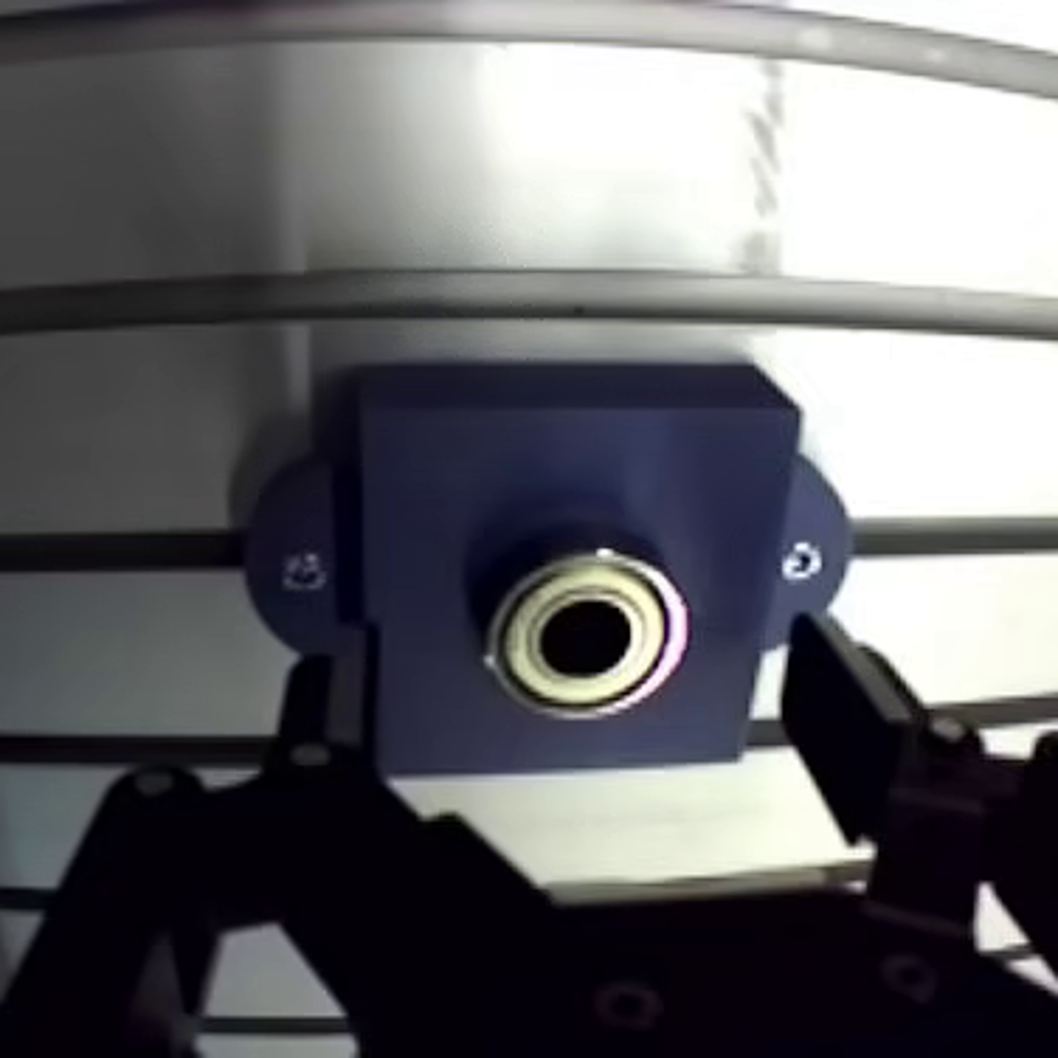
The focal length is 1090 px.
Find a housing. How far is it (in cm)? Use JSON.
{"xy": [434, 479], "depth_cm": 17.7}
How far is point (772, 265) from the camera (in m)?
0.185
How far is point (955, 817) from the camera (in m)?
0.106
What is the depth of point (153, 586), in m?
0.213
